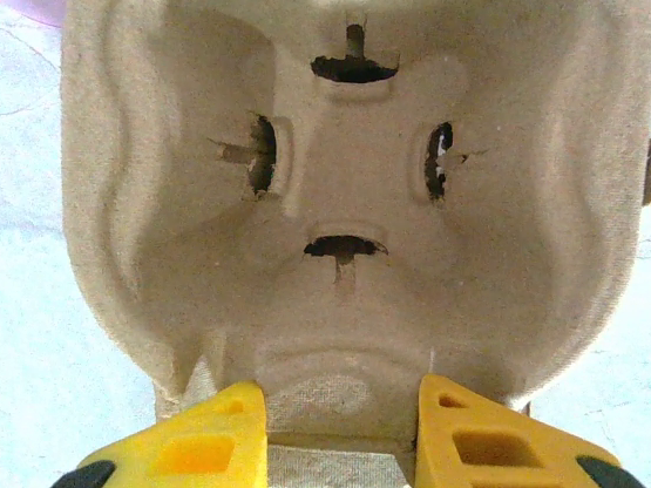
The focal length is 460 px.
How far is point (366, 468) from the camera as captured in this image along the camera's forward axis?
0.270ft

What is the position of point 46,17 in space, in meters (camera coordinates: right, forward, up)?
(-0.106, 0.173, 0.086)

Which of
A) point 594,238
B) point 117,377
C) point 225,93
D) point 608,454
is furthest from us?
point 117,377

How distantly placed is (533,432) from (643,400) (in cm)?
14.1

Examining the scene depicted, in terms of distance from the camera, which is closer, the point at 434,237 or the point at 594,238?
the point at 594,238

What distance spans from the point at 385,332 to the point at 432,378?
0.040 ft

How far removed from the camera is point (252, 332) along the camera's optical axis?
93mm

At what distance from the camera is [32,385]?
200mm

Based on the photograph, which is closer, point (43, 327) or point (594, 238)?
point (594, 238)

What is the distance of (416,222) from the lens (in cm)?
12.0

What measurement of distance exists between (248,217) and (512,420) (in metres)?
0.075

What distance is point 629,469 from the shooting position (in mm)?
177

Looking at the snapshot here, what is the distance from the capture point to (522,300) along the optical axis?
0.302ft

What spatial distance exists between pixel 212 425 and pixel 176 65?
69 mm

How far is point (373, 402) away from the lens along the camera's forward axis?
83 mm

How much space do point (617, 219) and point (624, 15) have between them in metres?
0.035

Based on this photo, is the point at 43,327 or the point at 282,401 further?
the point at 43,327

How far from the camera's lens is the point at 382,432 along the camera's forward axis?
0.083 meters

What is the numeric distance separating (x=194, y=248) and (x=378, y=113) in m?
0.059

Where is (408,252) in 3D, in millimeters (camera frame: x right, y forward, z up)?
(22, 119, -2)

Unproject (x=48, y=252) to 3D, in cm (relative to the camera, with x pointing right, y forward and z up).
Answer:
(-11.5, 19.2, -0.4)

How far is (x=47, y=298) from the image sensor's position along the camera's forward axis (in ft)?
0.637

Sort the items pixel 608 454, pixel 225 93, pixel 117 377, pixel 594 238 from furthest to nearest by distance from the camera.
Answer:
pixel 117 377 > pixel 225 93 > pixel 594 238 > pixel 608 454
